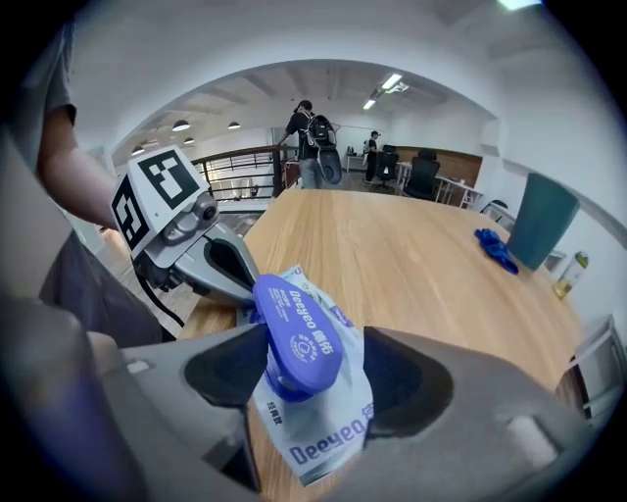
**Question:** Which is nearer in depth, the spot at (399, 149) or the spot at (214, 288)? Reply in plain English.
**Answer:** The closer one is the spot at (214, 288).

**Question:** Depth reading at the spot at (187, 265)? No need to be exact. Reply in plain English.
**Answer:** Approximately 0.12 m.

**Question:** Measure how far the spot at (187, 265) and the spot at (387, 130) are from each other. No need to be exact. Reply in plain English.
**Answer:** approx 6.93 m

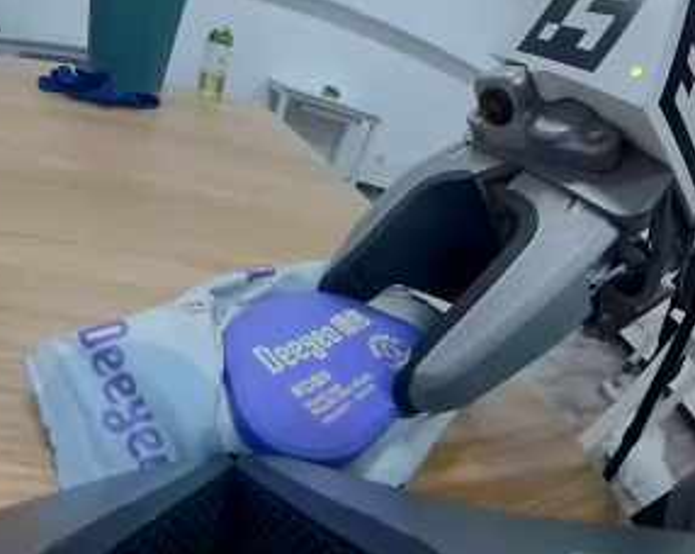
**Question:** Which is nearer in depth, the spot at (448, 117) or the spot at (13, 414)? Reply in plain English.
**Answer:** The closer one is the spot at (13, 414).

**Question:** Depth reading at the spot at (215, 188)? No need to be exact. Reply in plain English.
**Answer:** Approximately 0.31 m.

**Question:** Measure how far the spot at (448, 117) and the spot at (215, 188) are from each other. No need to be exact. Reply in plain English.
**Answer:** approx 3.66 m

